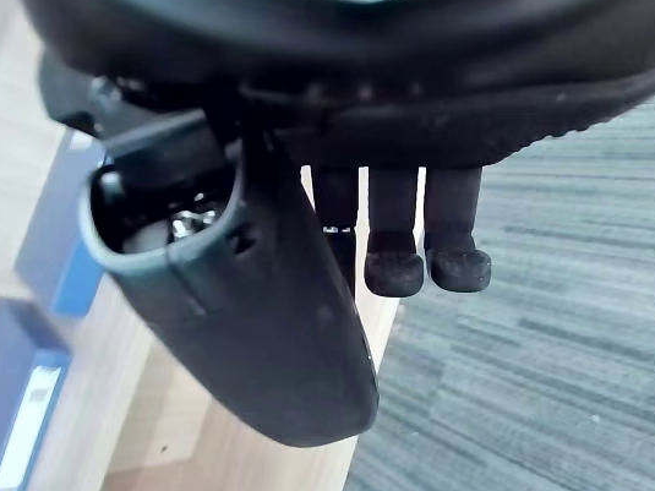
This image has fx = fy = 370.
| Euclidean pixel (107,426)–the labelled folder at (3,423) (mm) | 159 |
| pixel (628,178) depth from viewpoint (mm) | 512 |
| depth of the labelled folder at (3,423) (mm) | 417 |
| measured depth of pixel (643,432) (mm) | 443 |
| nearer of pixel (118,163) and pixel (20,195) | pixel (118,163) |
